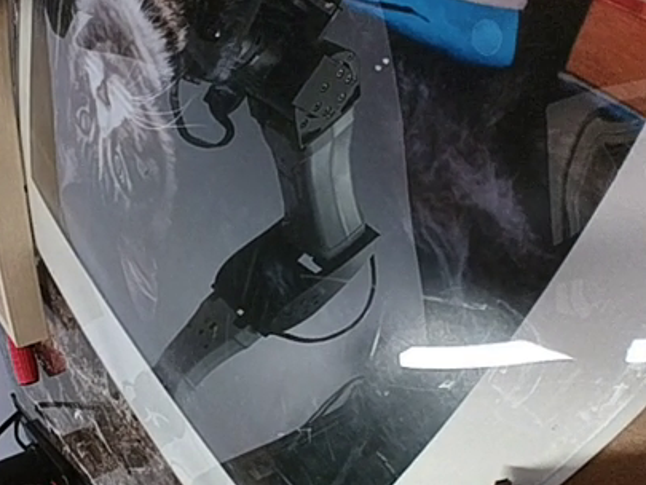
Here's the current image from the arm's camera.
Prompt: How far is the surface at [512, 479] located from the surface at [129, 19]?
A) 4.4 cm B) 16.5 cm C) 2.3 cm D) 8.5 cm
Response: B) 16.5 cm

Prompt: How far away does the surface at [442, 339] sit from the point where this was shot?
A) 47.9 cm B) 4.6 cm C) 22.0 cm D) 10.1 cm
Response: D) 10.1 cm

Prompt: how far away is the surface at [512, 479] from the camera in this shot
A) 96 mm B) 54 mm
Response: A) 96 mm

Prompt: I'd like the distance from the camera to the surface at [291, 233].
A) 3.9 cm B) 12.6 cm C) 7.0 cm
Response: B) 12.6 cm

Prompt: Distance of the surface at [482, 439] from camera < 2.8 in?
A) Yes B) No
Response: B) No

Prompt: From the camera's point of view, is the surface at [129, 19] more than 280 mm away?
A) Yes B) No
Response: B) No

